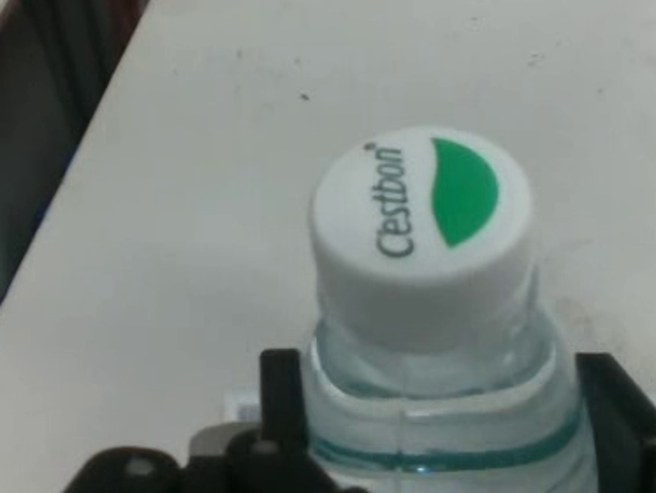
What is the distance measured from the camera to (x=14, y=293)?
39.3 cm

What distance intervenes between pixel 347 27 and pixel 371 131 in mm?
70

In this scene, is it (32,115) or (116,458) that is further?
(32,115)

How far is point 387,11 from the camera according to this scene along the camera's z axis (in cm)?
49.1

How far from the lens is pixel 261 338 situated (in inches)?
14.75

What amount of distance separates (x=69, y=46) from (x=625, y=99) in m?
0.52

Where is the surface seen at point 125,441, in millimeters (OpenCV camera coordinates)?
(-67, 64, 350)

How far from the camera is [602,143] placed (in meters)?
0.43

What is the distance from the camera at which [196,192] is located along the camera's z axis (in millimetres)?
422

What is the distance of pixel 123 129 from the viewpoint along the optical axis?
1.472 ft

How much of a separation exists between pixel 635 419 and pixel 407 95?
0.31 m

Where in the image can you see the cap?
[421, 222]

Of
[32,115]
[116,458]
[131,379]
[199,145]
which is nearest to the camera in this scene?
[116,458]

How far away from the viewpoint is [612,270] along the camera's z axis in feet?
1.27

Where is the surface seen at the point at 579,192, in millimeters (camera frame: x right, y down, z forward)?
(95, -21, 412)

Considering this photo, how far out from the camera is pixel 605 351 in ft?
1.20

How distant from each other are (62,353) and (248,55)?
17.1 cm
